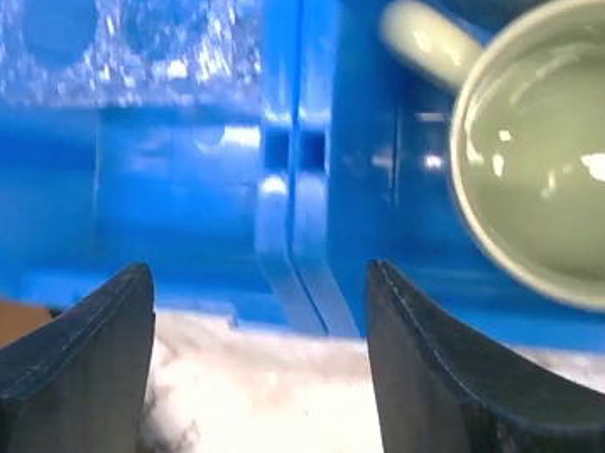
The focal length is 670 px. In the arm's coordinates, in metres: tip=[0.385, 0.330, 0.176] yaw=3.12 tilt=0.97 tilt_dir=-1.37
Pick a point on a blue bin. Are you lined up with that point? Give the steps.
Blue bin: pixel (32, 196)
Going straight down, the gripper lands at: (316, 268)
Error right in the image ≈ -0.146 m
Error up in the image ≈ 0.030 m
Image right, in the arm's axes = (cos(yaw), sin(yaw)) = (cos(3.12), sin(3.12)) = (-1.000, 0.022)
Image up, in the arm's axes = (-sin(yaw), cos(yaw)) = (-0.022, -1.000)
Move = error right · image right + error up · image up = -0.146 · (-1.000, 0.022) + 0.030 · (-0.022, -1.000) = (0.145, -0.033) m
Target = tip + move = (0.385, 0.330) + (0.145, -0.033) = (0.530, 0.297) m
Distance to move = √(0.145² + (-0.033)²) = 0.149 m
Lined up (within 0.02 m)? 0.149 ≥ 0.02, so no
